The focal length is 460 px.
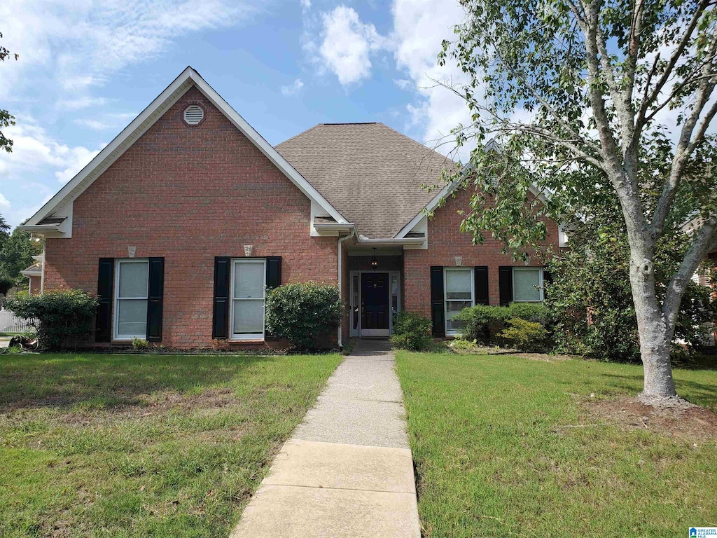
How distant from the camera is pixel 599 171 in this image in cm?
863

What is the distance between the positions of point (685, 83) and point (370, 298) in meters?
11.3

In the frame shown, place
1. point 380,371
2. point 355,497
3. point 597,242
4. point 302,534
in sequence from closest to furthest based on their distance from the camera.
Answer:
point 302,534 → point 355,497 → point 380,371 → point 597,242

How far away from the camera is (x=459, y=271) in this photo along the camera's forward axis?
1433 cm

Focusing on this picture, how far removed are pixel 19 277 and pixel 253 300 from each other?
69470mm

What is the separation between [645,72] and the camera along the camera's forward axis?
24.5 ft

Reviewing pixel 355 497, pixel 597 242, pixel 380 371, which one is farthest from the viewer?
pixel 597 242

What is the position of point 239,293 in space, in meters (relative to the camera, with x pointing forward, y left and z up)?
(12.62, 3.26, -0.68)

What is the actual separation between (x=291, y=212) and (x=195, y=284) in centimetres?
322

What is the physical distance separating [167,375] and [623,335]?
10555 millimetres

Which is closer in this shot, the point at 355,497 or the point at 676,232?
the point at 355,497

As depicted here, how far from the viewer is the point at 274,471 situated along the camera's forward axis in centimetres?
418

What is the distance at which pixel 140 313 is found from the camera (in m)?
12.7

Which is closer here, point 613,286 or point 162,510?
point 162,510

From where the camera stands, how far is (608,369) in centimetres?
1019

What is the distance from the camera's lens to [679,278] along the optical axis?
6734 mm

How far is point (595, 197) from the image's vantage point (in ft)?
28.9

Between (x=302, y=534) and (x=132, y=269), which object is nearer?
(x=302, y=534)

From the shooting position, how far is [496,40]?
859 centimetres

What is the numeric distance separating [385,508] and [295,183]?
9925 millimetres

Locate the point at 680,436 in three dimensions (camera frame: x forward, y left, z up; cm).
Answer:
(535, -373, -193)

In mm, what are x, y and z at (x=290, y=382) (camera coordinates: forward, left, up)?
(7816, 1141, -1909)

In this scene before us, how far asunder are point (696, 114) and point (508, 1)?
3672mm
